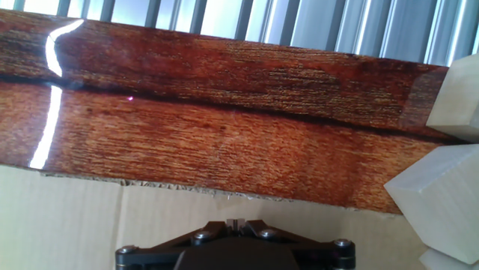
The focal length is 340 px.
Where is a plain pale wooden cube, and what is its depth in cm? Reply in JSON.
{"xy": [432, 190], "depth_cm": 23.5}
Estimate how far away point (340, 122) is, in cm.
29.5
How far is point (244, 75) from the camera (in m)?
0.297
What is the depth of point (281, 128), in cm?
29.6
